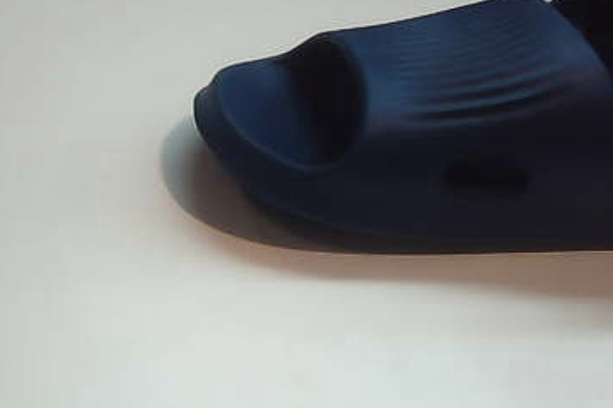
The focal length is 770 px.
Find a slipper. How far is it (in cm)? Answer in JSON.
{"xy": [595, 116], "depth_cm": 28.3}
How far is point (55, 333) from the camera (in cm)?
24.1
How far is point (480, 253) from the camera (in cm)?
31.3
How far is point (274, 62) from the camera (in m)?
0.331
